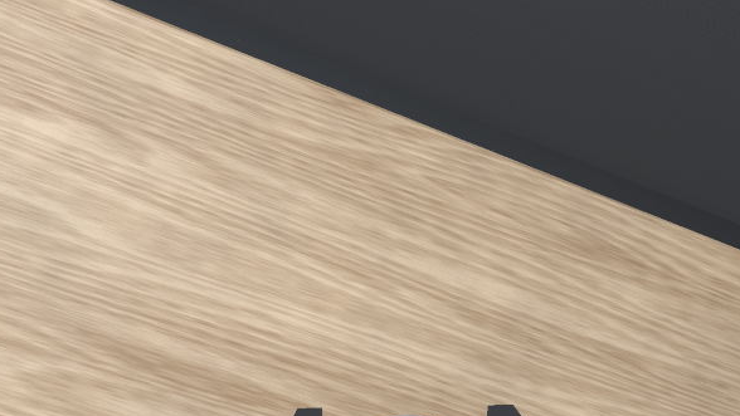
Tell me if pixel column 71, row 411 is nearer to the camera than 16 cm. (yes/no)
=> No
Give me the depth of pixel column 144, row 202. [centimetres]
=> 26.6
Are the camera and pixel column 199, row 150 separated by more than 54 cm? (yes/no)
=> No
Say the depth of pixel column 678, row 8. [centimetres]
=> 64.8
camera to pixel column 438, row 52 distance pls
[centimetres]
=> 92.1
